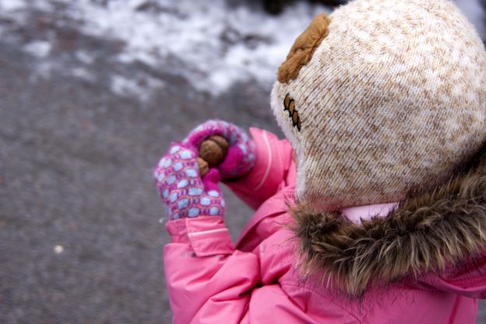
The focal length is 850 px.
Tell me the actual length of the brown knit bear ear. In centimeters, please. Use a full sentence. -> In real life, the brown knit bear ear is about 8.1 cm long.
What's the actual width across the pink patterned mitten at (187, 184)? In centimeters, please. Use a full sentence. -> For the pink patterned mitten at (187, 184), the width is 6.9 cm.
